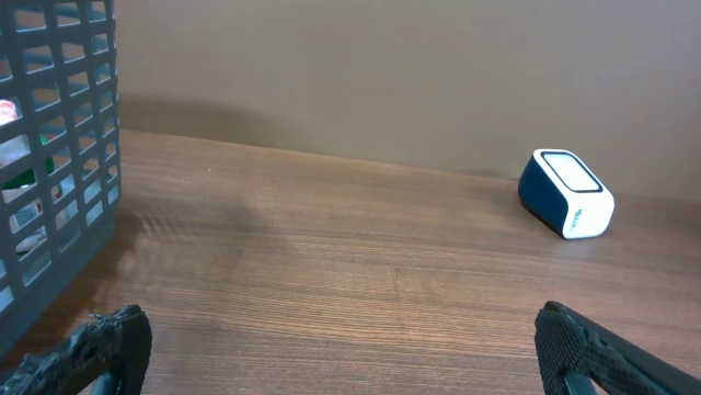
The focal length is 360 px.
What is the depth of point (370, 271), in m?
0.369
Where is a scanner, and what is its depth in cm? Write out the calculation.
Pixel: (566, 194)
Edge pixels: (544, 223), (587, 168)
Size in the image = √((587 − 544)² + (223 − 168)²) = 70 px
Actual size ≈ 9.8 cm
Depth = focal length × actual size ÷ size in the image = 360 × 9.8 ÷ 70 = 50.4 cm
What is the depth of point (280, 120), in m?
0.602
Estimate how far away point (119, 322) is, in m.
0.072
